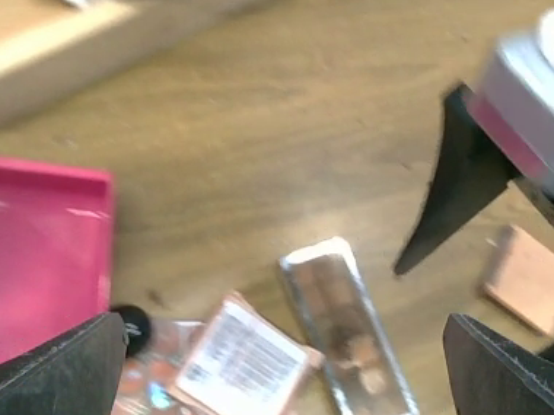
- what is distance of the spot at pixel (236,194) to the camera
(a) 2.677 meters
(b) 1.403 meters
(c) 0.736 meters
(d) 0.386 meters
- (d) 0.386 meters
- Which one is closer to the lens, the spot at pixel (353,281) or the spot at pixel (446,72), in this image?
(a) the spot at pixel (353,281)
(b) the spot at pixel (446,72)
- (a) the spot at pixel (353,281)
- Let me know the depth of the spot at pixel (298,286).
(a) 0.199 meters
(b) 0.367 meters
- (b) 0.367 meters
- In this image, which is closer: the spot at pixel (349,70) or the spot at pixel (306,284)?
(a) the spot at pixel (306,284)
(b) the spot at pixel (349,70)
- (a) the spot at pixel (306,284)
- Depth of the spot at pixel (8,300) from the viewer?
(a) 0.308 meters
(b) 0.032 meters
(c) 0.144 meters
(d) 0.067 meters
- (a) 0.308 meters
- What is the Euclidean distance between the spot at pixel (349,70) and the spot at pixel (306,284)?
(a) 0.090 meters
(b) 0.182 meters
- (b) 0.182 meters
